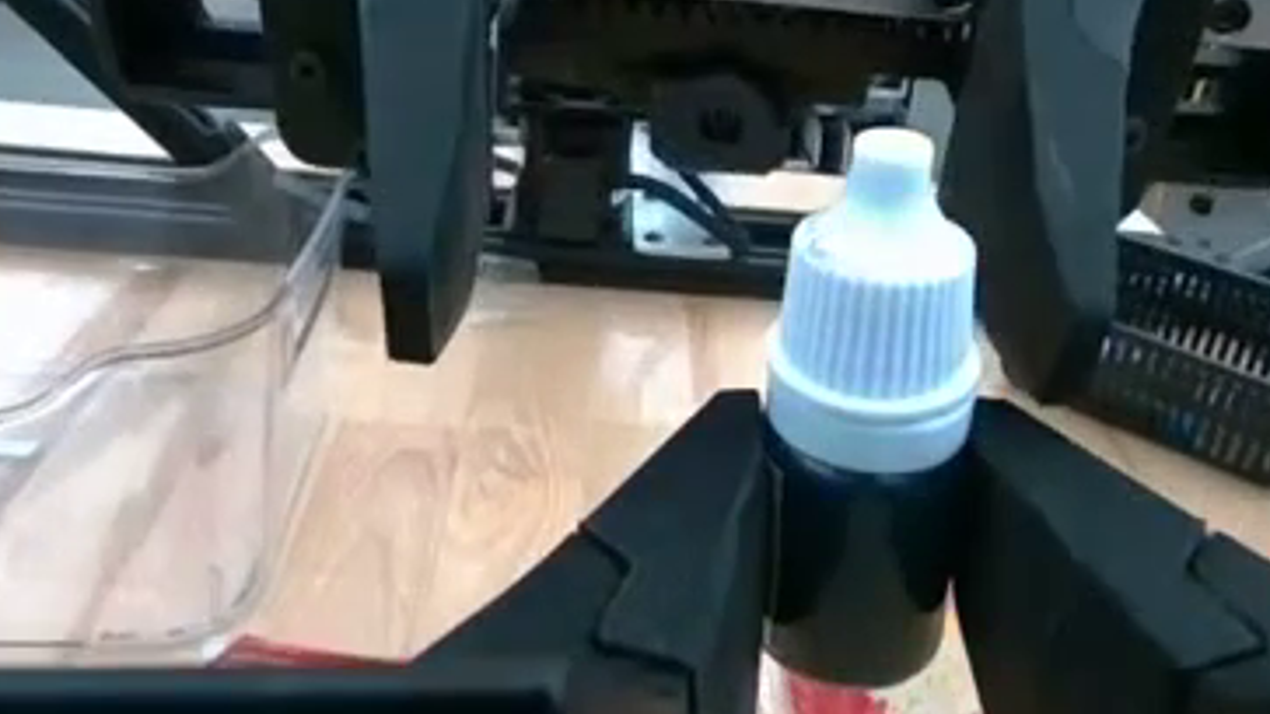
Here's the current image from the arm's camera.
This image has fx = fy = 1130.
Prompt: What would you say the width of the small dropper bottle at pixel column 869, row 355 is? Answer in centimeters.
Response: 1.7 centimetres

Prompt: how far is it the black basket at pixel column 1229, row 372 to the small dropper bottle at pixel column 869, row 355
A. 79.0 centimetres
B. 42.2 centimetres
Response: B

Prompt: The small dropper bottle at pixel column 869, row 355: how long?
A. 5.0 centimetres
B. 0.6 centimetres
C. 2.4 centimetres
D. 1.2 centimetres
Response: A

